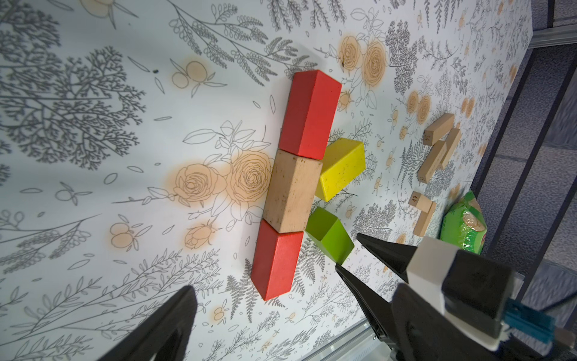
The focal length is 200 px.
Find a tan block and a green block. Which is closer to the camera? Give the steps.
Tan block: pixel (295, 171), depth ≈ 15.4 cm
Green block: pixel (325, 229), depth ≈ 20.5 cm
Depths: 15.4 < 20.5
Closer: tan block
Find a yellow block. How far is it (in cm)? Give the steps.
Location: (343, 161)
Edges: (338, 192), (348, 139)
Apparent size = sqrt((348 - 338)^2 + (192 - 139)^2) = 54 px
Real size ≈ 5.1 cm
Depth = focal length * real size / apparent size = 200 * 5.1 / 54 = 18.9 cm
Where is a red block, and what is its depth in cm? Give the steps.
Location: (315, 91)
Edges: (286, 107), (333, 119)
Apparent size = sqrt((333 - 286)^2 + (119 - 107)^2) = 49 px
Real size ≈ 3.8 cm
Depth = focal length * real size / apparent size = 200 * 3.8 / 49 = 15.5 cm
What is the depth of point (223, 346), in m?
0.201
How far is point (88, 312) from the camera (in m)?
0.125
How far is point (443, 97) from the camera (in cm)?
33.5
